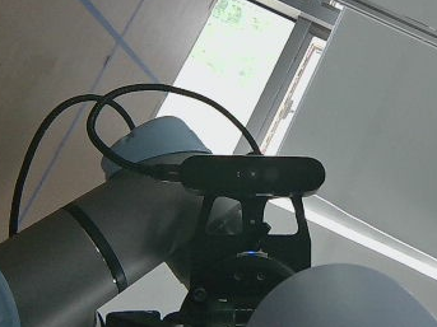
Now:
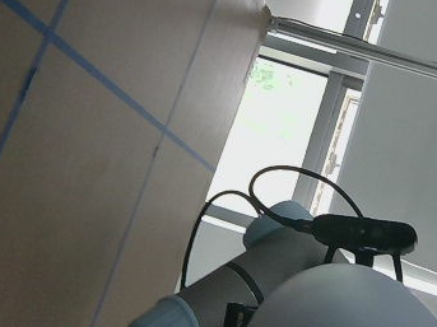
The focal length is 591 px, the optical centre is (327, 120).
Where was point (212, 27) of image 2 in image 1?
out of view
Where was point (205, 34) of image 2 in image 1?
out of view
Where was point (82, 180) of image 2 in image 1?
[25, 75]
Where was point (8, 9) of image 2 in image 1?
out of view
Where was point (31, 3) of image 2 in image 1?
out of view
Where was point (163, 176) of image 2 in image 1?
[113, 88]
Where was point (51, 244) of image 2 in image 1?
out of view
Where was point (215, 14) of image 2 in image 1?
out of view
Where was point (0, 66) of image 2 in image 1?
out of view
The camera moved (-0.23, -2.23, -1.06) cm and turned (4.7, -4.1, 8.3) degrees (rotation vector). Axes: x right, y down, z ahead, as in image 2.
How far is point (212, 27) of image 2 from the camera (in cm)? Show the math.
Match in image 1: out of view, so can't triangulate
Depth by eye ≈ 107.0 cm
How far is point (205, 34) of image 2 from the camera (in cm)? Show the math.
Match in image 1: out of view, so can't triangulate
Depth by eye ≈ 104.8 cm
